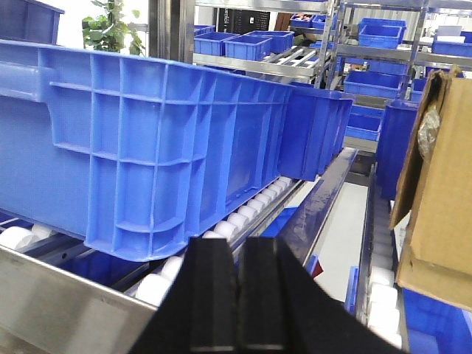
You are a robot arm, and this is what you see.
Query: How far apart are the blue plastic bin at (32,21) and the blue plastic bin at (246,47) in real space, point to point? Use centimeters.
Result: About 172.3 cm.
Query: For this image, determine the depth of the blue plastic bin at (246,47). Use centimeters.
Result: About 269.6 cm.
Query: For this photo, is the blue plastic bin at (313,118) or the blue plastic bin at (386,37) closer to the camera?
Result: The blue plastic bin at (313,118).
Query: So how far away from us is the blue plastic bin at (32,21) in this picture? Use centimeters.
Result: About 118.7 cm.
